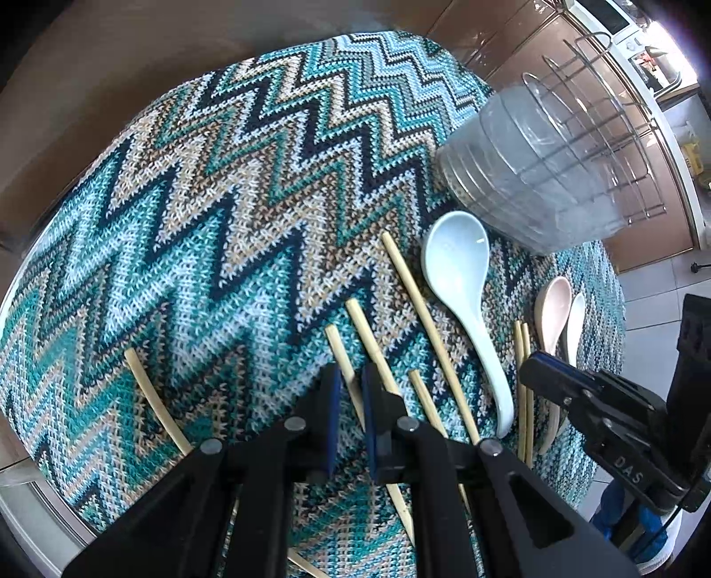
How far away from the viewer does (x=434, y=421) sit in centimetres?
13.1

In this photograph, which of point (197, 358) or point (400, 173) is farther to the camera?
point (400, 173)

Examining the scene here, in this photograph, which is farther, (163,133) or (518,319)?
(518,319)

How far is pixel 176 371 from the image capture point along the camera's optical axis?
0.315ft

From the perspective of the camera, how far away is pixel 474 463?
0.206ft

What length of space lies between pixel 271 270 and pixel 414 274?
75mm

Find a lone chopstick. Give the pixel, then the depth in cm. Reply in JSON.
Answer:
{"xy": [146, 386], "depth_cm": 8.7}

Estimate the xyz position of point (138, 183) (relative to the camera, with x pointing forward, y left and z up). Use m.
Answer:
(0.099, 0.109, 0.060)

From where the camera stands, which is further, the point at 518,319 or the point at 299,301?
the point at 518,319

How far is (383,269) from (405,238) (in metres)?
0.025

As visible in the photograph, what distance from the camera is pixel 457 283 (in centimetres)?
14.2

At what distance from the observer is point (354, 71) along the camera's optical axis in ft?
0.545

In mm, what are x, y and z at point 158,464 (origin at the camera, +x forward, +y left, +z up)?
(83, 87, -75)

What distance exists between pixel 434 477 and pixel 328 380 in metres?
0.060

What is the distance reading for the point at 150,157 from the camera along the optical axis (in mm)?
102

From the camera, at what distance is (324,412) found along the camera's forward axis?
85 mm

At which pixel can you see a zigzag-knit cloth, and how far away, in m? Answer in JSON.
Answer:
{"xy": [221, 200], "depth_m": 0.115}

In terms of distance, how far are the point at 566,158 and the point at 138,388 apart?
9.05 inches

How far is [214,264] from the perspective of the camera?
0.361 feet
